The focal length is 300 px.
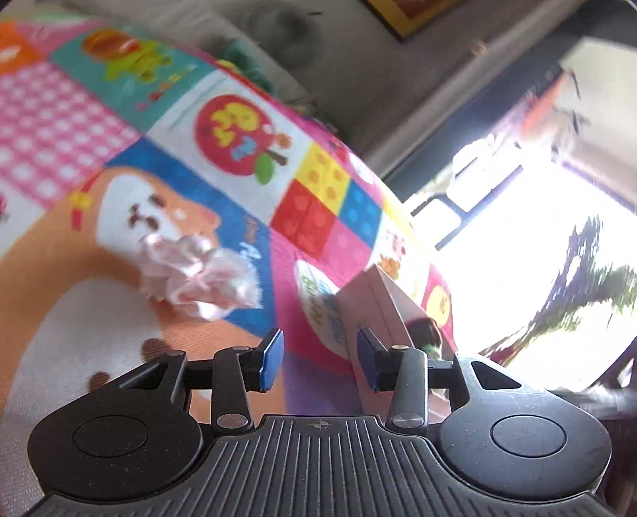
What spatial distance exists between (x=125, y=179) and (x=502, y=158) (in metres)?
3.00

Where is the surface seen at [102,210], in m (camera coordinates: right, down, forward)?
(-0.152, -0.037, 0.166)

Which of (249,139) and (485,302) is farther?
(485,302)

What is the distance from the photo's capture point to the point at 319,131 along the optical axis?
508mm

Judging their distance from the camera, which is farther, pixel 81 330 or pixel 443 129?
pixel 443 129

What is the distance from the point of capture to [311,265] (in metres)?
0.40

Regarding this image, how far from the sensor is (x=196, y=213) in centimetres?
26.4

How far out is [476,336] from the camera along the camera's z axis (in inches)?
86.18

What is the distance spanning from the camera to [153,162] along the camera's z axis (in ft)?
0.84

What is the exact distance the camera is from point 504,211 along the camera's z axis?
8.077 feet

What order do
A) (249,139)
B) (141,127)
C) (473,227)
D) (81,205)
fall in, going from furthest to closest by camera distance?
(473,227) → (249,139) → (141,127) → (81,205)

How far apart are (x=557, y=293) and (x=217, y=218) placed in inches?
80.00

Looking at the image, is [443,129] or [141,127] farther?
[443,129]

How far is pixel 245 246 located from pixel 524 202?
2.92 meters

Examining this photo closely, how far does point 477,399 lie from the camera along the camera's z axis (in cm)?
6.1

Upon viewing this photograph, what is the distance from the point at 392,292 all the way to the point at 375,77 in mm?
1180

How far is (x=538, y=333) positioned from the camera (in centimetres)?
144.3

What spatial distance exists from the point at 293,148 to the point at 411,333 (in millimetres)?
312

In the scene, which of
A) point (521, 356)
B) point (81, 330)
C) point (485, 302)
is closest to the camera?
point (81, 330)

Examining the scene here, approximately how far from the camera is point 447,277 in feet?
2.46

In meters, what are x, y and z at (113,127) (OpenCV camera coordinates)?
(-0.220, -0.145, 0.237)

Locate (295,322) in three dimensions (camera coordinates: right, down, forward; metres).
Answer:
(-0.022, 0.055, 0.272)

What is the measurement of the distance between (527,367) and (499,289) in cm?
86.8
